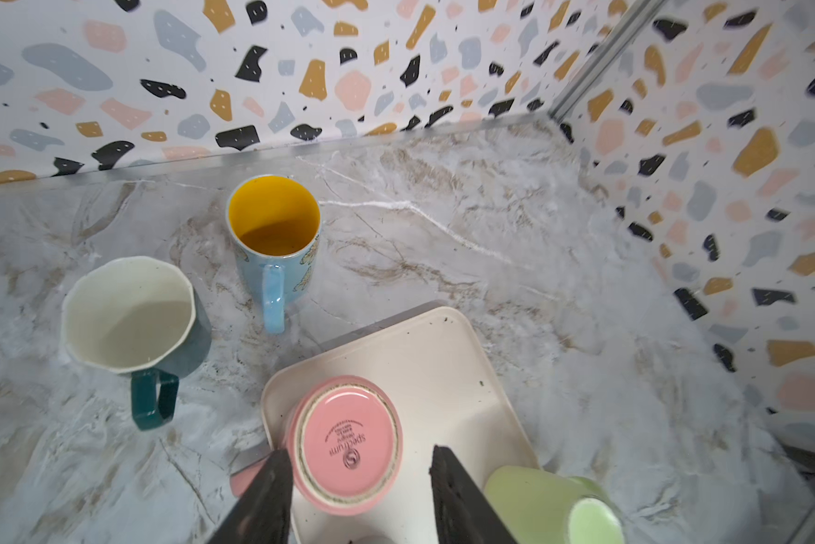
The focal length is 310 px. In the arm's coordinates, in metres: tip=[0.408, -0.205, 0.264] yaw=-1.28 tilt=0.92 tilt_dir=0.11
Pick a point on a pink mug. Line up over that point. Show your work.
Pink mug: pixel (343, 441)
Spot straight below the gripper: (313, 458)
Offset right in the picture ≈ 0.021 m
Offset up in the picture ≈ 0.009 m
Picture right, in the arm's axes = (cos(yaw), sin(yaw)) = (cos(-1.28), sin(-1.28)) = (0.287, -0.958)
Picture up, in the arm's axes = (-sin(yaw), cos(yaw)) = (0.958, 0.287)
Move = offset right * picture right + offset up * picture up = 0.021 * (0.287, -0.958) + 0.009 * (0.958, 0.287) = (0.015, -0.018) m
New position = tip + move = (0.408, -0.205) + (0.015, -0.018) = (0.423, -0.223) m
Distance to move = sqrt(0.015^2 + (-0.018)^2) = 0.023 m
Lined up to begin with (within 0.02 m)? 0.023 >= 0.02, so no
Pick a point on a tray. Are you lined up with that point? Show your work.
Tray: pixel (423, 359)
Spot straight below the gripper: (313, 458)
Offset right in the picture ≈ 0.140 m
Offset up in the picture ≈ 0.096 m
Picture right, in the arm's axes = (cos(yaw), sin(yaw)) = (cos(-1.28), sin(-1.28)) = (0.287, -0.958)
Picture up, in the arm's axes = (-sin(yaw), cos(yaw)) = (0.958, 0.287)
Move = offset right * picture right + offset up * picture up = 0.140 * (0.287, -0.958) + 0.096 * (0.958, 0.287) = (0.132, -0.107) m
New position = tip + move = (0.408, -0.205) + (0.132, -0.107) = (0.540, -0.312) m
Distance to move = sqrt(0.132^2 + (-0.107)^2) = 0.170 m
Lined up (within 0.02 m)? 0.170 >= 0.02, so no
